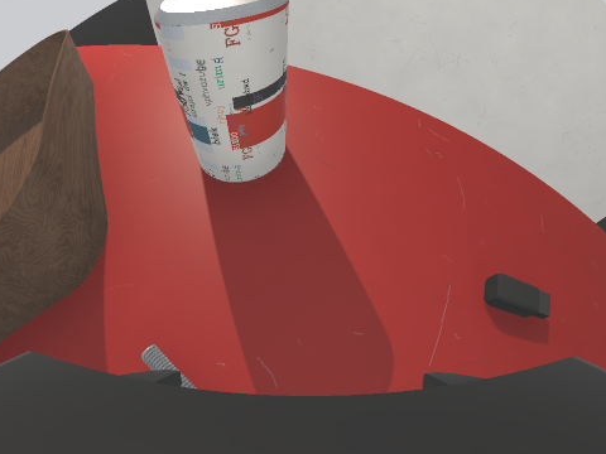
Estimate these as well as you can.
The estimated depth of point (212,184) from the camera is 8 inches.
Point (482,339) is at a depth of 6 inches.
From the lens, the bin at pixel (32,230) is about 4 inches away.
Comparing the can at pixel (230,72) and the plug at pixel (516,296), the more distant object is the plug.
